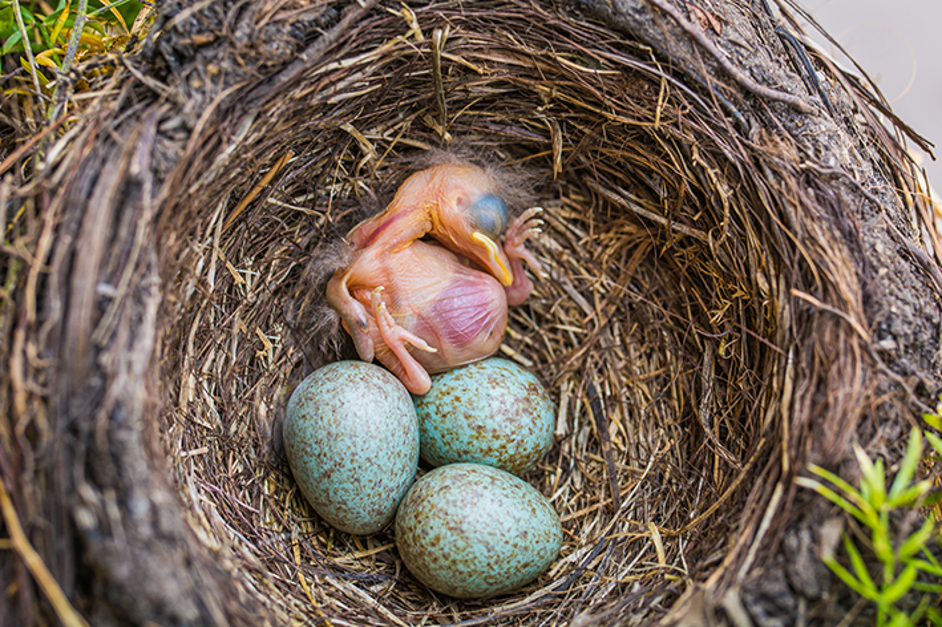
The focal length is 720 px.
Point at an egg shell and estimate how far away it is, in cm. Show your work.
Location: (352, 444)
Endpoints: (343, 361), (362, 533)
Size in pixels = √((362 - 343)² + (533 - 361)²) = 173 px
Physical size ≈ 2.9 cm
Distance = focal length × physical size / size in pixels = 720 × 2.9 / 173 = 12.1 cm
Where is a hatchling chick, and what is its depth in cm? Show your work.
Location: (433, 275)
Endpoints: (370, 360), (494, 182)
Size in pixels = √((494 - 370)² + (360 - 182)²) = 217 px
Physical size ≈ 4.1 cm
Distance = focal length × physical size / size in pixels = 720 × 4.1 / 217 = 13.6 cm
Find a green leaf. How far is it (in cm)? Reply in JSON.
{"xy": [908, 464], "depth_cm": 9.1}
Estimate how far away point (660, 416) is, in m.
0.138
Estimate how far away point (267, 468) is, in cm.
13.0
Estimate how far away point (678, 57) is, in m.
0.121
